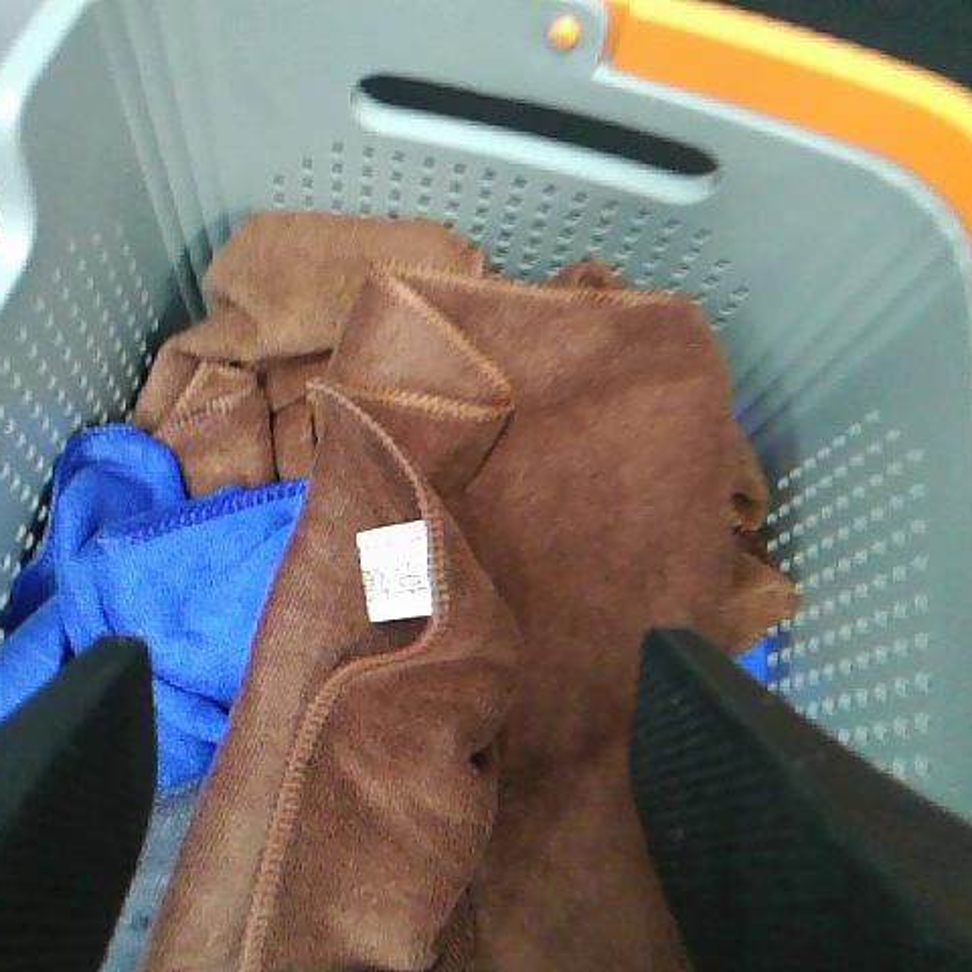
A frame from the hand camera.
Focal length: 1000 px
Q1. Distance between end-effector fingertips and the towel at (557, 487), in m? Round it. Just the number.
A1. 0.22

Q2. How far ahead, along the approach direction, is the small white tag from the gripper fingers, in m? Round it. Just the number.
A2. 0.14

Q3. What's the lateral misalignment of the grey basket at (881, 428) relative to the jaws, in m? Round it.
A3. 0.15 right

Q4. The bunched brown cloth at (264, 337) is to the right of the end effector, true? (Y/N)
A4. N

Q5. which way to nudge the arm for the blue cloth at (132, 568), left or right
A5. left

